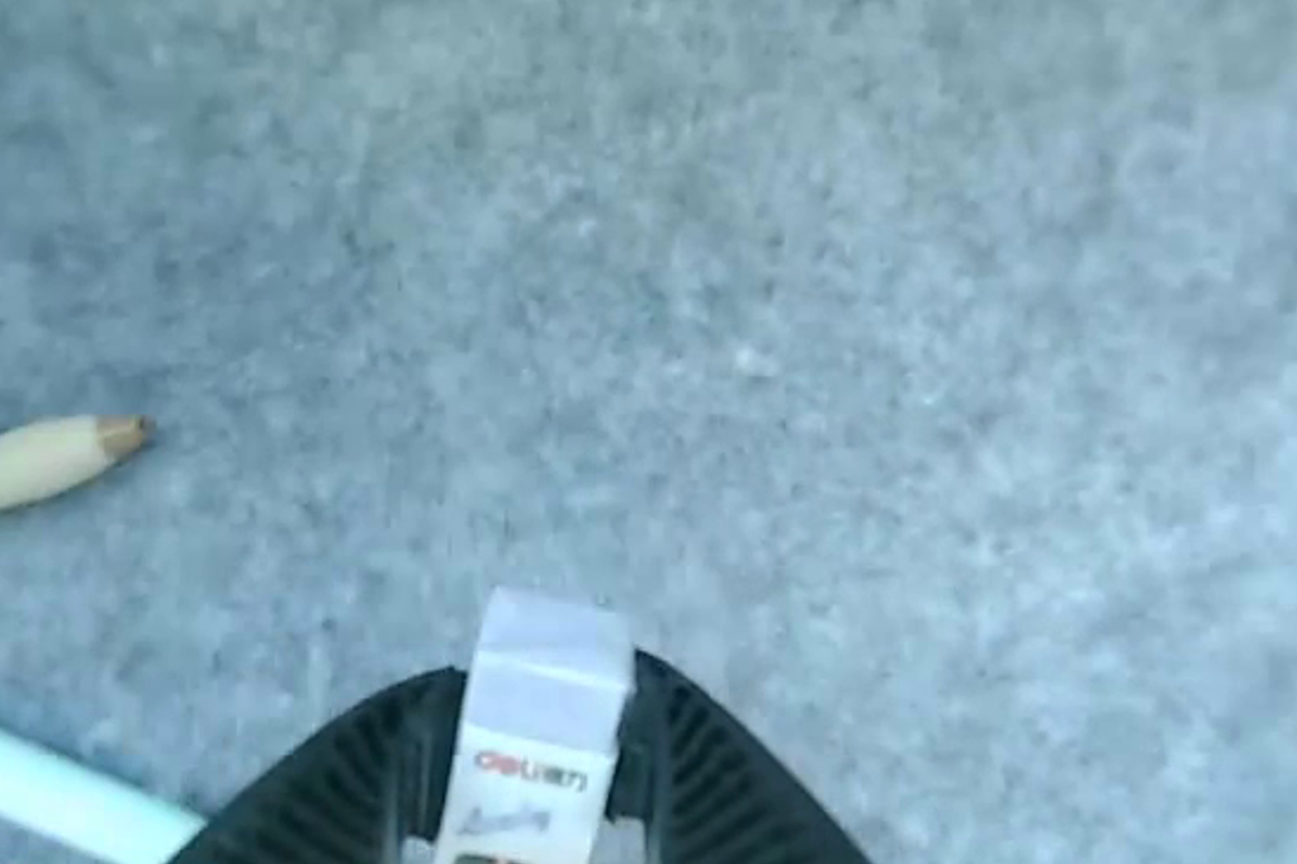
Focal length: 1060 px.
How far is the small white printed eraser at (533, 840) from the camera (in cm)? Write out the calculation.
Actual span ~ 1.6 cm
Endpoints: (440, 820), (591, 853)
Span in the image = sqrt((591 - 440)**2 + (853 - 820)**2) = 155 px
Depth = focal length * actual span / span in the image = 1060 * 1.6 / 155 = 10.9 cm
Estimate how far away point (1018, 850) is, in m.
0.17
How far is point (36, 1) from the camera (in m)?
0.14
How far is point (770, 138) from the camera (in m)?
0.14
